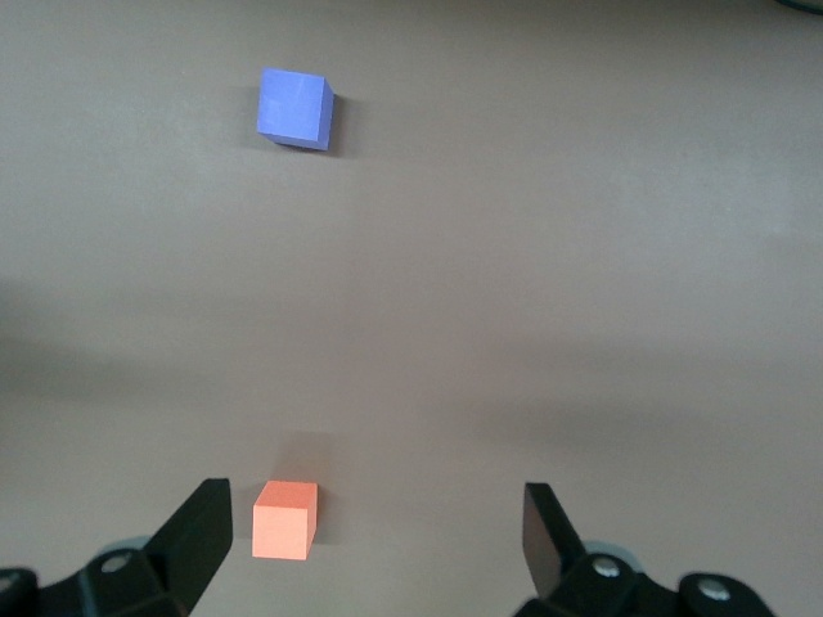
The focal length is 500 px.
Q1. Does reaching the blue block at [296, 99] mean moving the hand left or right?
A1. left

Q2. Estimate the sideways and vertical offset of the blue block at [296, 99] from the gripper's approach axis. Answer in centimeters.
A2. left: 10, up: 22

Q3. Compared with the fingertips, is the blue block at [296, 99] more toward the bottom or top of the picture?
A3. top

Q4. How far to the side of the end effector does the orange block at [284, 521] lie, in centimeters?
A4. left: 13

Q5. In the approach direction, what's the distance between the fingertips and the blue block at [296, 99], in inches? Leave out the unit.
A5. 13

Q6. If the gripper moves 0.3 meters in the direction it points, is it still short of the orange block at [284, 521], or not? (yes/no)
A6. yes

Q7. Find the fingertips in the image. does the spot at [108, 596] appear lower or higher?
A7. lower

